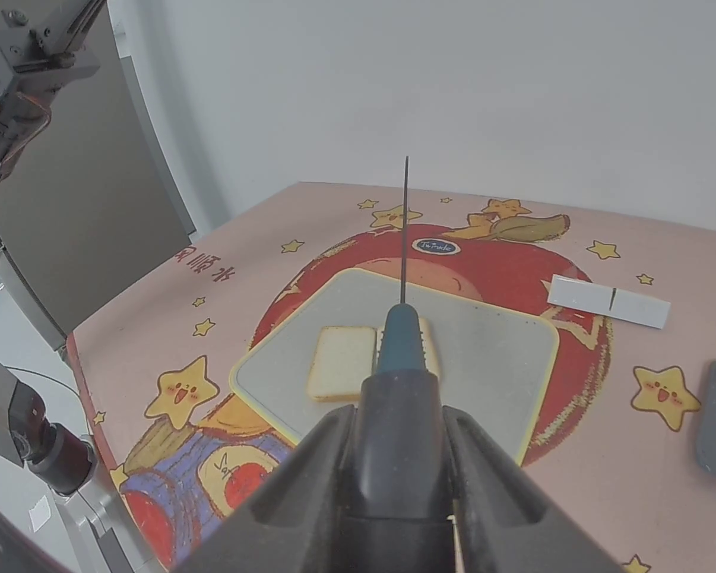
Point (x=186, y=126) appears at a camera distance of 29.6 in.
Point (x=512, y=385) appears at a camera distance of 9.1 in.
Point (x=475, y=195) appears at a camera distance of 16.8 in.
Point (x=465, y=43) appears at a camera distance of 12.3 in.
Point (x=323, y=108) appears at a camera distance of 19.5 in.
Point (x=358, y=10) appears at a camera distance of 14.3 in.
